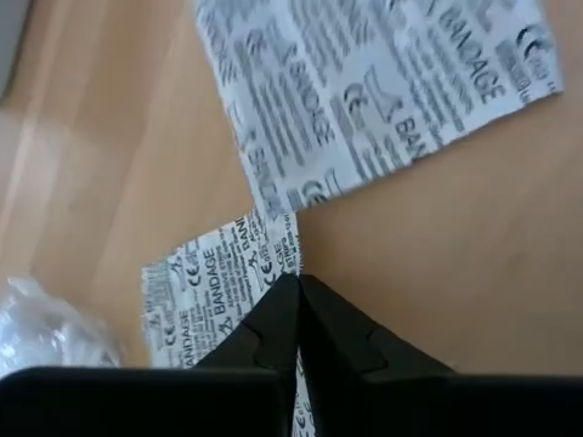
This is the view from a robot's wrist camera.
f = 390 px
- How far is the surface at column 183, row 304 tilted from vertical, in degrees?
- 85°
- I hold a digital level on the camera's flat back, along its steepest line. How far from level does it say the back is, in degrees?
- 27°
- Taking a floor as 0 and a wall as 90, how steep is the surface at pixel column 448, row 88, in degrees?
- 0°
